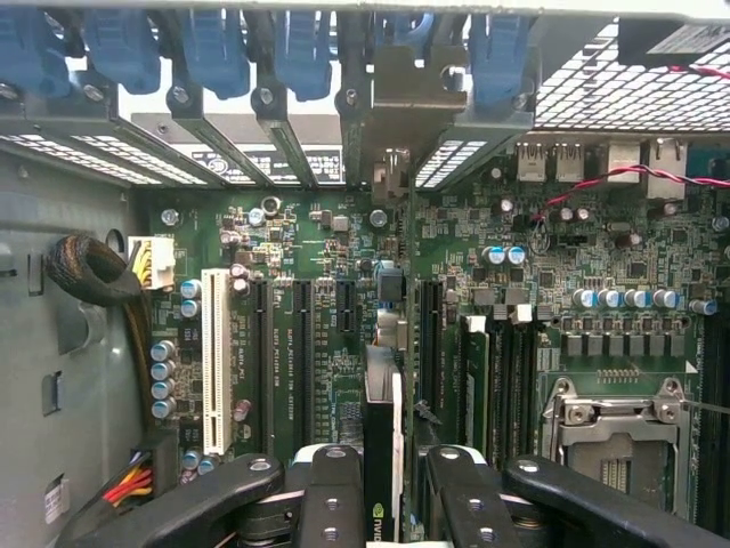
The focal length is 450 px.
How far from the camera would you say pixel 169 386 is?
214mm

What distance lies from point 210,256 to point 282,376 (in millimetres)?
68

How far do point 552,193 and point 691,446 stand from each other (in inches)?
5.84

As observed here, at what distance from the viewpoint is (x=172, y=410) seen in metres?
0.215

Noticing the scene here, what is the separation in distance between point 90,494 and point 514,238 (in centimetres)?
21.7

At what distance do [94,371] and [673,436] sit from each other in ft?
0.893

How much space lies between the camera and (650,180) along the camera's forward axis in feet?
0.625

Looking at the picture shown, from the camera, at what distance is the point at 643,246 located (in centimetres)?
22.1

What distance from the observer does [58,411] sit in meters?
0.162

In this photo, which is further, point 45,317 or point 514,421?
point 514,421

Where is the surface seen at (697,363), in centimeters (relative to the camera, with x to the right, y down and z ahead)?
(16.9, 4.3, 22.5)

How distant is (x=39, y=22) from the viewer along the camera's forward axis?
0.092 meters

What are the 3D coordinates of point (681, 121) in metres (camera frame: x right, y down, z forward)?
(0.122, -0.061, 0.170)

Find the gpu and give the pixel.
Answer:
[382, 394]

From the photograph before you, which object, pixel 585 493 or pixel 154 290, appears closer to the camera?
pixel 585 493

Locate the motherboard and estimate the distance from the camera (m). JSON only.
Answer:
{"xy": [569, 263], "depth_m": 0.220}

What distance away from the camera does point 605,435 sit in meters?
0.219

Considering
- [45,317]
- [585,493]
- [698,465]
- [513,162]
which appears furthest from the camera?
[698,465]

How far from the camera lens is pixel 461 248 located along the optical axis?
0.719 ft
